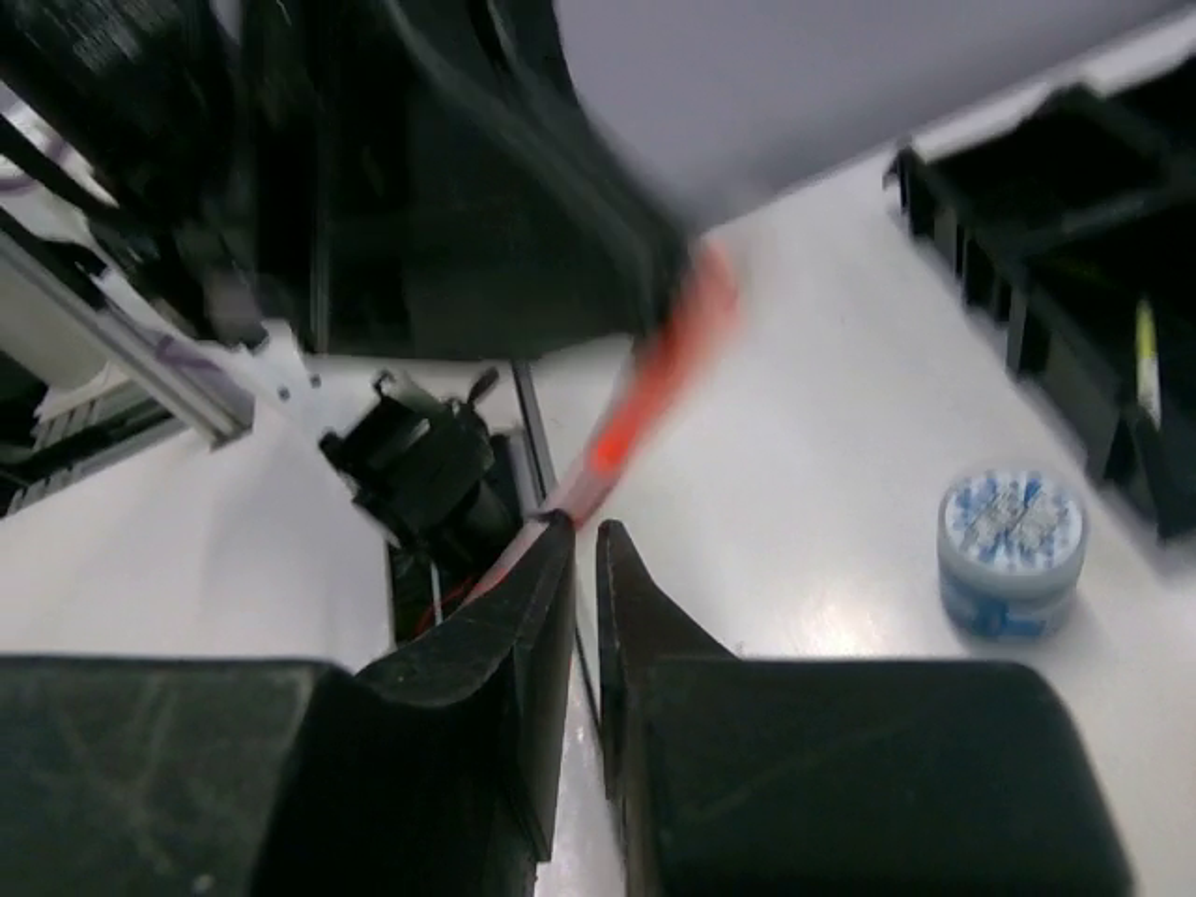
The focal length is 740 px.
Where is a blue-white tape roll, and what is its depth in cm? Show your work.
Pixel: (1011, 524)
Opposite edges: (1012, 469), (1012, 638)
Size in the image = 638 - 469 = 169 px
Physical size: about 8.4 cm
Distance = focal length * physical size / size in the image = 740 * 8.4 / 169 = 36.8 cm
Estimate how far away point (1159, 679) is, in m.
0.343
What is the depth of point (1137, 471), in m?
0.365
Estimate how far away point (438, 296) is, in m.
0.149
